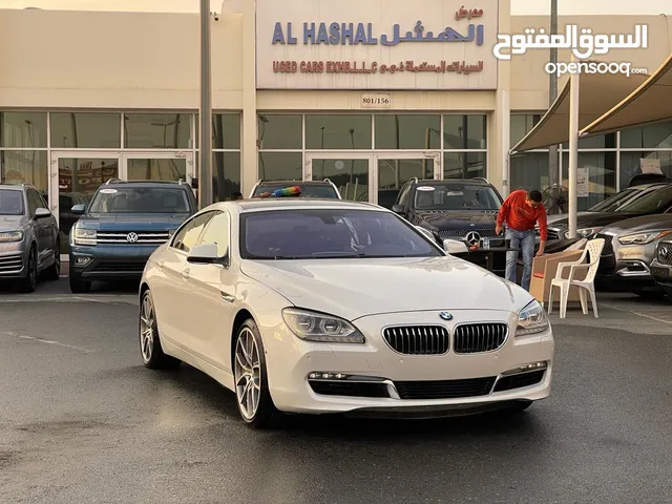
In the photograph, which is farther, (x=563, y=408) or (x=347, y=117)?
(x=347, y=117)

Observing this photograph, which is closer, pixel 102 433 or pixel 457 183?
pixel 102 433

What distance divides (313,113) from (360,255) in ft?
54.6

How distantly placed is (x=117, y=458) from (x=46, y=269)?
12455 mm

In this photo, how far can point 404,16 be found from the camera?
22.3m

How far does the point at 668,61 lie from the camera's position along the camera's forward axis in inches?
478

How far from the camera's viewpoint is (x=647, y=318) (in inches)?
474

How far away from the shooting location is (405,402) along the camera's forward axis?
5496 mm

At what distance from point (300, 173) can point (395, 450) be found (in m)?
18.0

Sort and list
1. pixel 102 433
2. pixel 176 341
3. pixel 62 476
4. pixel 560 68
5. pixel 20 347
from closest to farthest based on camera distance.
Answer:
pixel 62 476, pixel 102 433, pixel 176 341, pixel 20 347, pixel 560 68

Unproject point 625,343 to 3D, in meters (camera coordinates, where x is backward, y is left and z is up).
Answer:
(-9.82, -2.95, -0.94)

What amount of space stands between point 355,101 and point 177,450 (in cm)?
1765

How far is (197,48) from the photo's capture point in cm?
2219

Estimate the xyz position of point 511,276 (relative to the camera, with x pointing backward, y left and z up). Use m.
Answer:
(-13.93, -2.54, -0.36)

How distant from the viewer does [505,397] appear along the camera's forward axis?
18.8ft

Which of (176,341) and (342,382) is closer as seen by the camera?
(342,382)

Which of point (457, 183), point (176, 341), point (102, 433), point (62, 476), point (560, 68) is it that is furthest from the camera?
point (560, 68)

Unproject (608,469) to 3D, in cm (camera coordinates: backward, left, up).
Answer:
(-516, -146, -117)

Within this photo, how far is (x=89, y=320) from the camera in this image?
11.7 metres

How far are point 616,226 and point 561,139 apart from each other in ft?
19.5

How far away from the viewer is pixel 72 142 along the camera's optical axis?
75.2ft

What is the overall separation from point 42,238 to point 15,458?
37.3 ft

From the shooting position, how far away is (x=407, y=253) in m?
7.10
